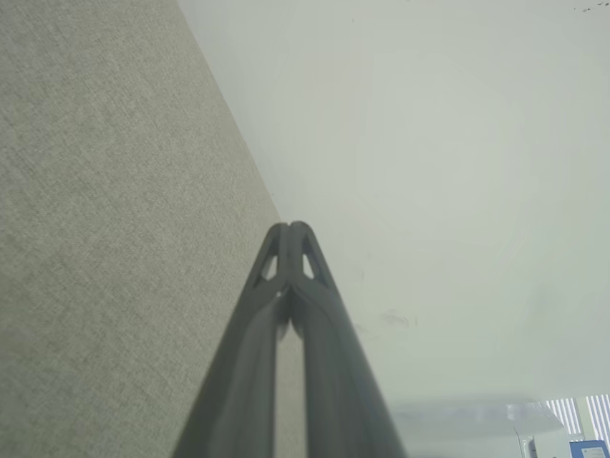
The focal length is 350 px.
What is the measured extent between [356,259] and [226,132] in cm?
51.0

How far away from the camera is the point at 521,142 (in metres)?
0.601

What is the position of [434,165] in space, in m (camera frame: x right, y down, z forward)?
(0.239, -0.118, 0.639)

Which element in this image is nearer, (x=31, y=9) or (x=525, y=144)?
(x=31, y=9)

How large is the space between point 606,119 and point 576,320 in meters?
0.509

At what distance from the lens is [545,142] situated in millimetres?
598

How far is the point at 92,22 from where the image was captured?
0.672 ft

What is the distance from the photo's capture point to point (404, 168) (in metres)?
0.646

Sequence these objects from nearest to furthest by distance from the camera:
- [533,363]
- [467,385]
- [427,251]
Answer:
[427,251]
[533,363]
[467,385]

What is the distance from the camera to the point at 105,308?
0.178 meters

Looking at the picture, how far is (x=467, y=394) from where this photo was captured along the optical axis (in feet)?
3.620

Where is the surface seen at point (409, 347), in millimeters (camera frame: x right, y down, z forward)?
(289, 330, 992)

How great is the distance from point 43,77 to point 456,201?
67.4 centimetres

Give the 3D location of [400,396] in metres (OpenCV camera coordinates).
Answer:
(0.308, 0.538, 1.155)

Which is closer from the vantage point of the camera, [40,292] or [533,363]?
[40,292]

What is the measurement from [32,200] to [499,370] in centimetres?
119.4

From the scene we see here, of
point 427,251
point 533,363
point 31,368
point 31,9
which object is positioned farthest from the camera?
point 533,363

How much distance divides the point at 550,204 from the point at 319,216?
45.2 centimetres

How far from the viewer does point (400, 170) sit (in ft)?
2.127

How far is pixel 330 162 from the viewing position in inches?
25.40

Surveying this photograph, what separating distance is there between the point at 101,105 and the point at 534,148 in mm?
669

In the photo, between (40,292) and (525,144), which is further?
(525,144)

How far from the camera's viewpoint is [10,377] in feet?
0.438
